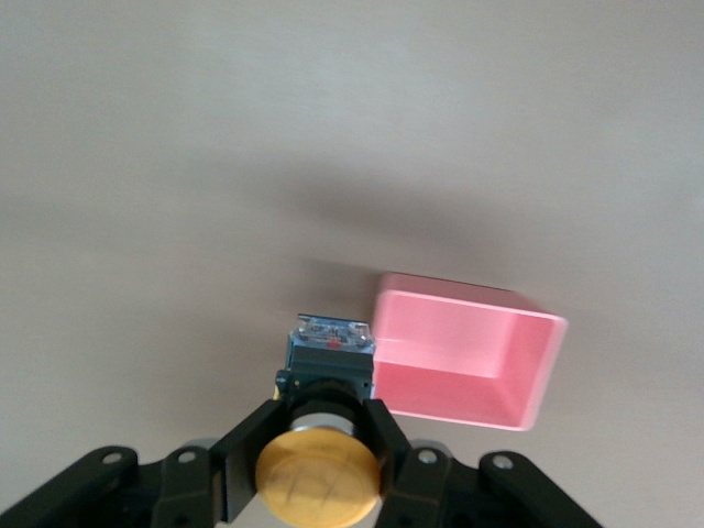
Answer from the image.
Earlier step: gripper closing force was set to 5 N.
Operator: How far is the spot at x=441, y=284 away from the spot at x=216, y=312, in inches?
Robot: 8.4
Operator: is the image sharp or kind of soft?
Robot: It's a bit soft and grainy overall.
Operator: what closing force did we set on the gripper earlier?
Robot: It was set to 5 N.
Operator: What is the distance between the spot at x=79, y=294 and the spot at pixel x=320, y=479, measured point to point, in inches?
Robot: 14.8
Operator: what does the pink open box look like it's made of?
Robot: It looks like smooth plastic.
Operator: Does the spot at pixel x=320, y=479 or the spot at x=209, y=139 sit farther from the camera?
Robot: spot at x=209, y=139
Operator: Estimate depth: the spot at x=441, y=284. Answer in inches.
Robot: 14.8
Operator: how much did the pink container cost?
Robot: Can't tell the price of the pink container from a photo.
